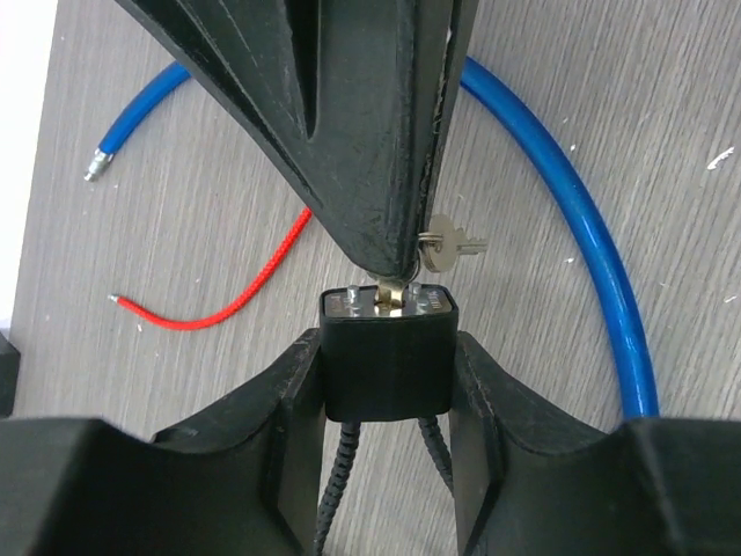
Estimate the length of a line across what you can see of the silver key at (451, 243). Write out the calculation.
Physical size ~ 1.3 cm
Edge pixels: (435, 271), (461, 229)
Size in pixels = sqrt((461 - 435)**2 + (271 - 229)**2) = 49 px
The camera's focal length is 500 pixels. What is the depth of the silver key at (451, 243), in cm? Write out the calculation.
Depth = focal length * physical size / size in pixels = 500 * 1.3 / 49 = 13.3 cm
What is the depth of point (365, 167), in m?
0.099
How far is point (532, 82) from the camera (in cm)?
20.8
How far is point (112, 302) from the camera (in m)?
0.384
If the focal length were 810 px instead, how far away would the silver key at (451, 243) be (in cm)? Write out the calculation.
Depth = focal length * physical size / size in pixels = 810 * 1.3 / 49 = 21.5 cm
